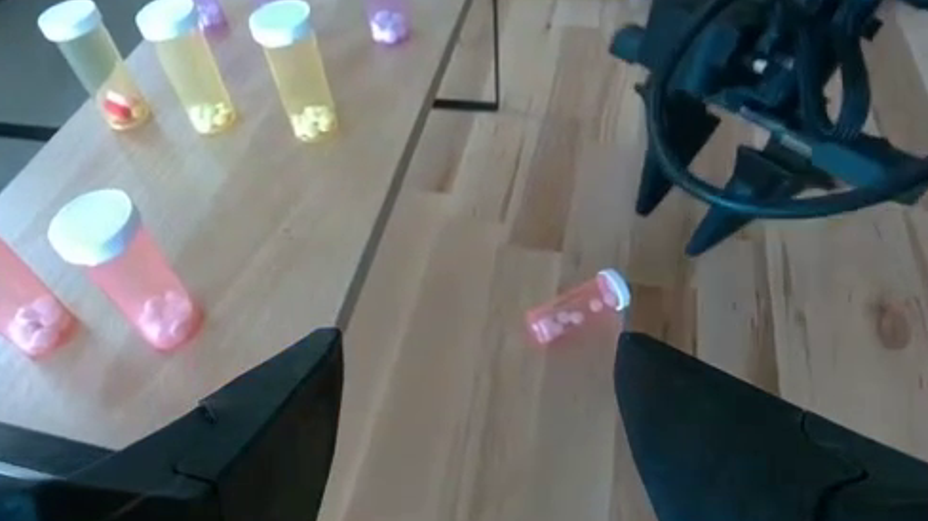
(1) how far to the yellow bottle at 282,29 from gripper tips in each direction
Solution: Left: 7.5 cm, up: 5.6 cm, forward: 17.8 cm
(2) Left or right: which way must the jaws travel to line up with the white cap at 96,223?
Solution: Left
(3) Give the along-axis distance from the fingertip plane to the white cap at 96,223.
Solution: 8.6 cm
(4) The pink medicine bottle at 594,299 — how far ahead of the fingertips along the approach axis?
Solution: 27.1 cm
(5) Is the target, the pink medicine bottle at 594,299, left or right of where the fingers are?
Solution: Right
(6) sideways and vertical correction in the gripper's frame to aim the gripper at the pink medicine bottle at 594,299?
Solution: Right: 9.2 cm, down: 10.9 cm
